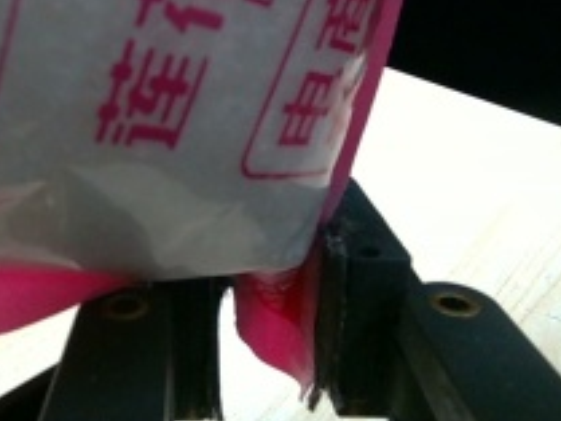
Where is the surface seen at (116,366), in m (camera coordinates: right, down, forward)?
(-0.018, 0.017, 0.062)

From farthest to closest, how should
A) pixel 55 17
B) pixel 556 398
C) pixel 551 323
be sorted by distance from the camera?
pixel 551 323 > pixel 556 398 > pixel 55 17

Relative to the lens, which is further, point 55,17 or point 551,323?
point 551,323

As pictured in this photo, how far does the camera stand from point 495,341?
70 mm

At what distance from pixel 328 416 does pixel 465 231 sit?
0.108 m

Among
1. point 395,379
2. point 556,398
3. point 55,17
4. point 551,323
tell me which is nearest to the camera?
point 55,17

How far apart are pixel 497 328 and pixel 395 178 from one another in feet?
0.636

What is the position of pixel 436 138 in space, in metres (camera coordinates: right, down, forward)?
(0.076, -0.036, 0.298)

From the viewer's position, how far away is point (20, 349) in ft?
0.512

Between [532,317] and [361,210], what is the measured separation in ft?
0.456

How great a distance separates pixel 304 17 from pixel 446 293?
4.2 centimetres

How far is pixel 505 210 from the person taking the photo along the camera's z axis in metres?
0.255

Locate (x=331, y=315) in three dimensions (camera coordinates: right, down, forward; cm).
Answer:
(0.7, 1.4, 8.1)

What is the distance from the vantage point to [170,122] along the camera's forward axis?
53 millimetres

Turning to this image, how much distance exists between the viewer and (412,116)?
0.315 m

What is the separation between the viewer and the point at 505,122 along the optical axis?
326mm

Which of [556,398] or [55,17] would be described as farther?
[556,398]

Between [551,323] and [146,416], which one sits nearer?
[146,416]

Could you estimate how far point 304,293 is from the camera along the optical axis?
0.087 metres

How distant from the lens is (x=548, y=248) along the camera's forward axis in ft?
0.781

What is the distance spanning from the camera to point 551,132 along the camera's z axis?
324mm

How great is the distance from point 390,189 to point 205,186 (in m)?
0.200

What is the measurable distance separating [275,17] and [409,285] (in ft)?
0.138
